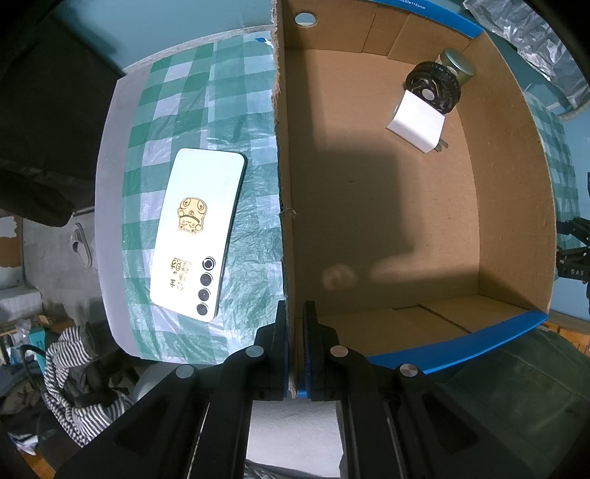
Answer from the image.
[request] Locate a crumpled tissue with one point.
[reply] I can't find the crumpled tissue in this picture.
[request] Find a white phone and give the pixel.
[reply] [199, 232]
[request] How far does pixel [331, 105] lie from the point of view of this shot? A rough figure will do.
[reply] About 0.19 metres.
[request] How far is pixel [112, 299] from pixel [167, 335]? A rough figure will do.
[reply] About 0.09 metres.
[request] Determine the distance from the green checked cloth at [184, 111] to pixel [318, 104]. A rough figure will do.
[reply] About 0.14 metres.
